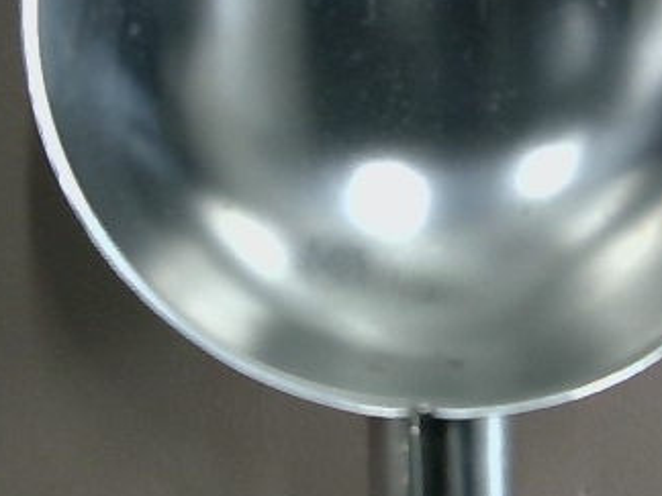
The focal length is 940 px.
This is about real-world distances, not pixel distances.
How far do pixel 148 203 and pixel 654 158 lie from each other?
7.4cm

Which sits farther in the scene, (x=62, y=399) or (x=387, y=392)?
(x=62, y=399)

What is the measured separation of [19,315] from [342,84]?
6.6 cm

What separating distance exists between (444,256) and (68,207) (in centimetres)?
6.2

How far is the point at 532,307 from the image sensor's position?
0.13 m

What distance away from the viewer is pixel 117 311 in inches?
6.20

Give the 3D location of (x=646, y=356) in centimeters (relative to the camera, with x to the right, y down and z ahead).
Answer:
(4.5, 1.5, 13.4)

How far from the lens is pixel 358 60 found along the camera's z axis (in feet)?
0.46

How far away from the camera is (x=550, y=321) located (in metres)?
0.13

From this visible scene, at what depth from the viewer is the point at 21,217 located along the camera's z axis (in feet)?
0.50

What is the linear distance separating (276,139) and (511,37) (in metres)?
0.04

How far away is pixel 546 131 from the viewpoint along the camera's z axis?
13.9cm

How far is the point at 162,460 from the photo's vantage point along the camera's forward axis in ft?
0.54

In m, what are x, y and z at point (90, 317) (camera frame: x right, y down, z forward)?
(-0.040, 0.011, 0.157)

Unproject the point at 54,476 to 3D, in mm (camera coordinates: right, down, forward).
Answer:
(-47, 39, 162)

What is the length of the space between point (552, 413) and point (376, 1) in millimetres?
82

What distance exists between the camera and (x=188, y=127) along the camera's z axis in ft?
0.44

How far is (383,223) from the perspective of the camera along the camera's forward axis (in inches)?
5.35

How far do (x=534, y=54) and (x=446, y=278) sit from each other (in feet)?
0.12

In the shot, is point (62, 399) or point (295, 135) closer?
point (295, 135)

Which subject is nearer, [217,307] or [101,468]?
[217,307]
